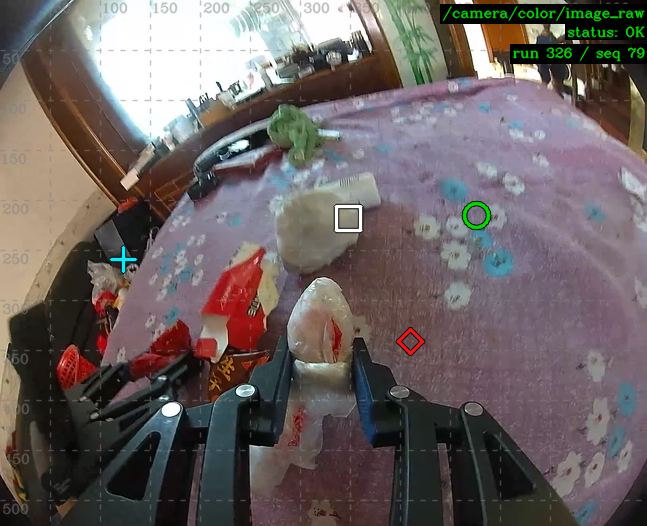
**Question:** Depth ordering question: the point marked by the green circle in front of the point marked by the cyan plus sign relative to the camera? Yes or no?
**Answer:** Yes

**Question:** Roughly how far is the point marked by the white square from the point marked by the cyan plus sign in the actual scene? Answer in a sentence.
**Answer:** The point marked by the white square and the point marked by the cyan plus sign are 122.9 cm apart.

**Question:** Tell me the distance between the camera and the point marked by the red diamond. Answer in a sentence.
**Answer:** From where the picture was taken, the point marked by the red diamond is about 13.5 cm away.

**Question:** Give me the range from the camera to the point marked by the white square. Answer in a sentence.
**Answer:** Relative to the camera, the point marked by the white square sits at a depth of 16.7 cm.

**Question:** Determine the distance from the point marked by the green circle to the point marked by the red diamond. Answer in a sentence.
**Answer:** distance from the point marked by the green circle to the point marked by the red diamond is roughly 11.7 cm

